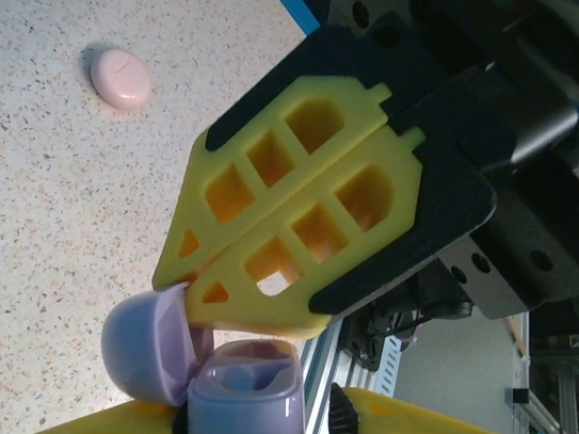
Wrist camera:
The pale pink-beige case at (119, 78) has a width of 4.6 centimeters.
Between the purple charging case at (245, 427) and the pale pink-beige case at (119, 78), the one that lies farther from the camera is the pale pink-beige case.
